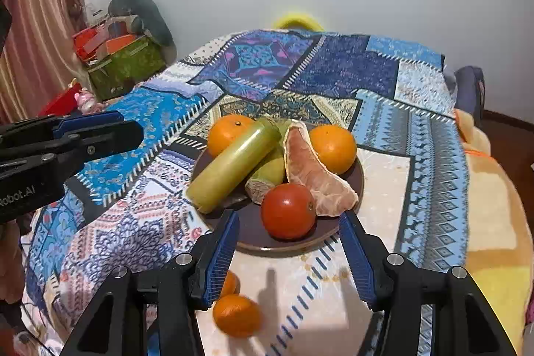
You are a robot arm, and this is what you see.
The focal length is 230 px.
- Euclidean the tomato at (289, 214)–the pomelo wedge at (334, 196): 4.9cm.
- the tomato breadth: 4.6cm.
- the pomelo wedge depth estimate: 20.4cm.
